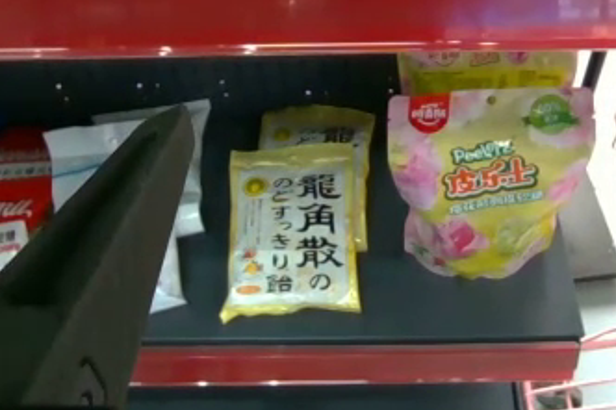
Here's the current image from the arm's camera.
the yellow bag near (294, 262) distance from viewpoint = 61 cm
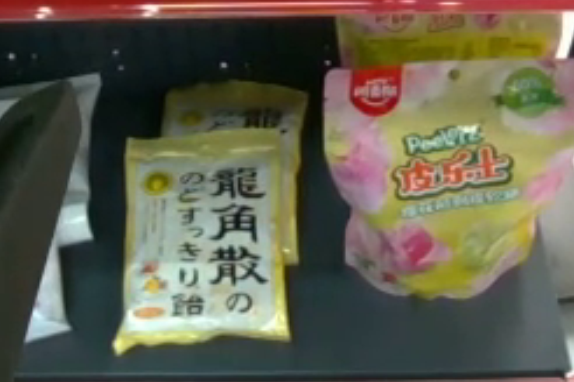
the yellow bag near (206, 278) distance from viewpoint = 61 cm
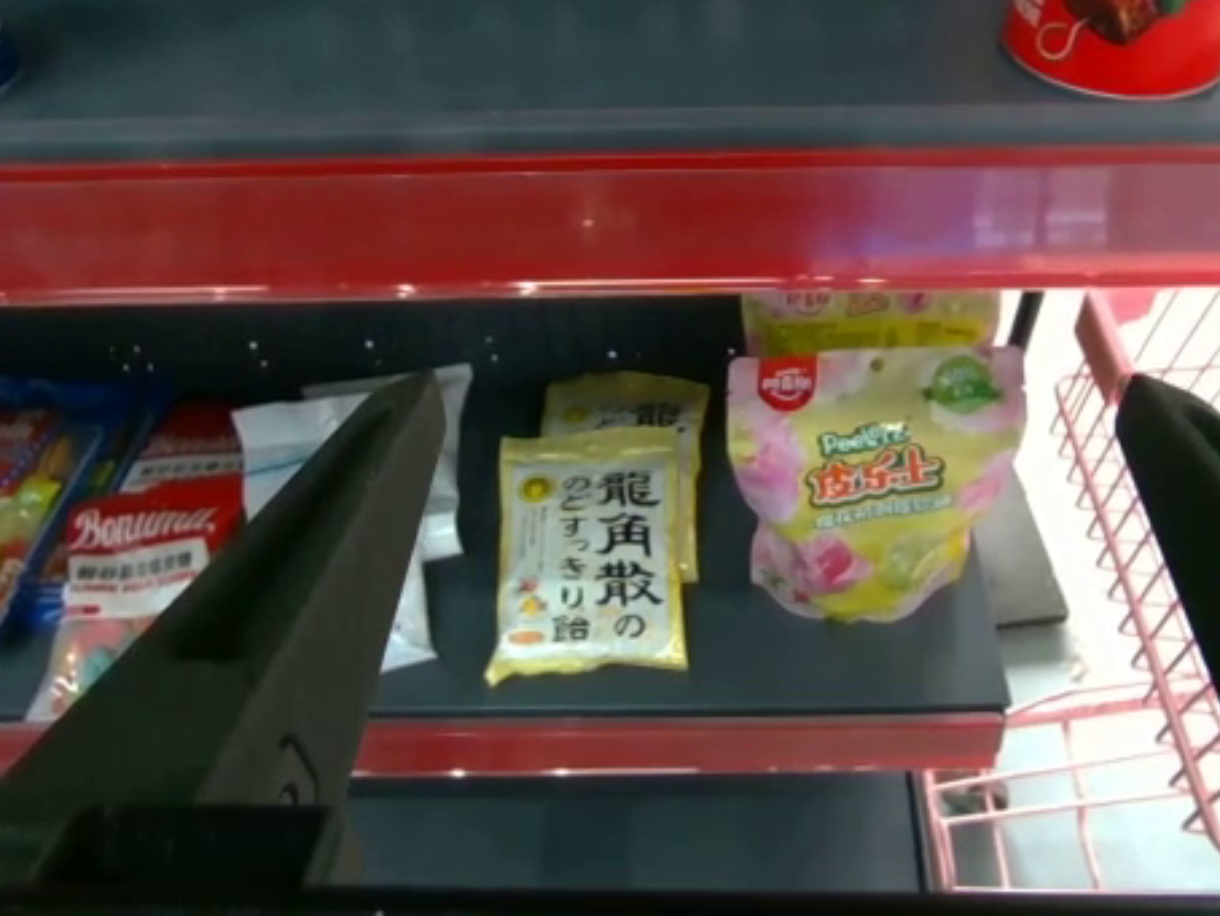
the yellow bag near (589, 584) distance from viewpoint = 62 cm
